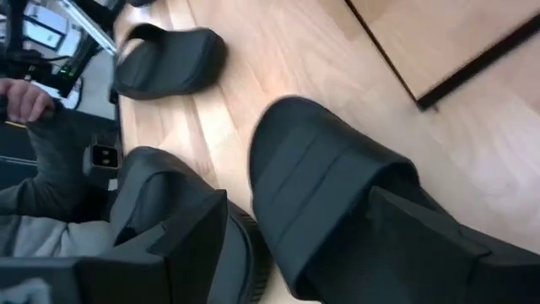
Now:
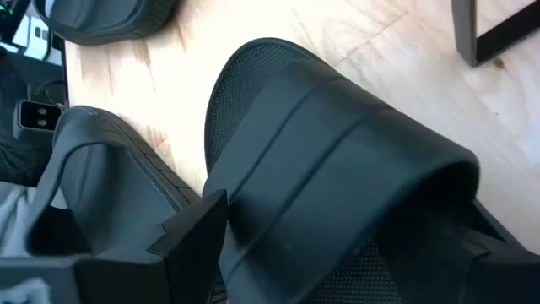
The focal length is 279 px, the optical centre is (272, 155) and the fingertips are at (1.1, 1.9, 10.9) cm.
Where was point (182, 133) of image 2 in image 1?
[225, 165]
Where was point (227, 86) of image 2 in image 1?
[264, 130]
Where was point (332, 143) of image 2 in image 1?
[332, 161]
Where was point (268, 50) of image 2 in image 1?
[293, 102]
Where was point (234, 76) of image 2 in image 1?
[268, 122]
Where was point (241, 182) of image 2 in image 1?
[275, 195]
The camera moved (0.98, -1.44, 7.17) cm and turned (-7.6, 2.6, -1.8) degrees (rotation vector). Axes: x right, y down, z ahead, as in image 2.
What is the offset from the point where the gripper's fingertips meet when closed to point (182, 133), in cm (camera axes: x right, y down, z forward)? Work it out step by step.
Match in image 1: (225, 165)
Lens distortion: small
Without the rotation = (225, 165) rotated by (7.6, -2.6, 1.8) degrees = (212, 126)
Disparity in x = 212 - 182 = 30 px
Pixels from centre = 212 - 272 = -60 px
Depth = (focal length * move right - pixels from centre * move ahead) / disparity = (279 * 0.98 - (-60) * 7.17) / 30 = (273.42 - (-430.2)) / 30 = 703.62 / 30 = 23.5 cm
Right of the camera = (x - centre x) * depth / focal length = (182 - 272) * 23.5 / 279 = -7.6 cm
Down from the camera = (y - centre y) * depth / focal length = (133 - 155) * 23.5 / 279 = -1.9 cm
From the fingertips = (right, down, depth) - fingertips = (-7.6, -1.9, 23.5) - (1.1, 1.9, 10.9) = (-8.7, -3.8, 12.6) cm
Between the fingers? no
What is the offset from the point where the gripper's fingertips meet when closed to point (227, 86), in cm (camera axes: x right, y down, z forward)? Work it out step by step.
Match in image 1: (264, 130)
Lens distortion: small
Without the rotation = (264, 130) rotated by (7.6, -2.6, 1.8) degrees = (252, 91)
Disparity in x = 252 - 227 = 25 px
Pixels from centre = 252 - 272 = -20 px
Depth = (focal length * move right - pixels from centre * move ahead) / disparity = (279 * 0.98 - (-20) * 7.17) / 25 = (273.42 - (-143.4)) / 25 = 416.82 / 25 = 16.7 cm
Right of the camera = (x - centre x) * depth / focal length = (227 - 272) * 16.7 / 279 = -2.7 cm
Down from the camera = (y - centre y) * depth / focal length = (86 - 155) * 16.7 / 279 = -4.1 cm
From the fingertips = (right, down, depth) - fingertips = (-2.7, -4.1, 16.7) - (1.1, 1.9, 10.9) = (-3.8, -6.0, 5.8) cm
Between the fingers? no
